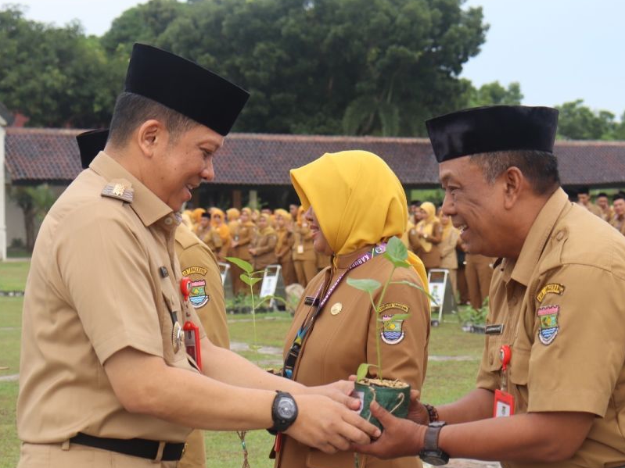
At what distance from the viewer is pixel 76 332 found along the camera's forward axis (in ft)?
8.78

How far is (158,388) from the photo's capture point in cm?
260

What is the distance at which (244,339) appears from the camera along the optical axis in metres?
16.6

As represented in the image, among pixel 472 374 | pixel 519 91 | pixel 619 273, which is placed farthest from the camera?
pixel 519 91

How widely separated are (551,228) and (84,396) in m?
1.27

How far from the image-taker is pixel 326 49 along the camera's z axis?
46365mm

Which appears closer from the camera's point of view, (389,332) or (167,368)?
(167,368)

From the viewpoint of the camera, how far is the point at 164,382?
2.62 meters

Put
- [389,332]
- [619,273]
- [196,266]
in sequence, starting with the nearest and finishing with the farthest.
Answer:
[619,273] → [389,332] → [196,266]

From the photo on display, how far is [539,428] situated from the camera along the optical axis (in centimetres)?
260

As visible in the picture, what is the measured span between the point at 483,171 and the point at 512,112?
179 millimetres

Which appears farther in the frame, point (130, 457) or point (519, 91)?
point (519, 91)

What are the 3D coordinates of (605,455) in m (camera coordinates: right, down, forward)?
(0.73, 0.55, 2.65)

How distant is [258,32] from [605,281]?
149 feet

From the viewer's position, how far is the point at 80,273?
2609mm

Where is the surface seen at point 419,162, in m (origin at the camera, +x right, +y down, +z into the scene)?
(4.01, -2.69, 40.16)

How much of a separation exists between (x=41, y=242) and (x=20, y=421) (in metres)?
0.47

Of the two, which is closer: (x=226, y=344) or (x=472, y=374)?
(x=226, y=344)

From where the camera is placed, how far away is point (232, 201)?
4104 cm

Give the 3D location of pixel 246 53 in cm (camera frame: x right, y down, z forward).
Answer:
(-287, -791, 4736)

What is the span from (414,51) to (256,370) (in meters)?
44.0

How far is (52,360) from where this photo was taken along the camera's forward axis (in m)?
2.69

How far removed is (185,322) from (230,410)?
57cm
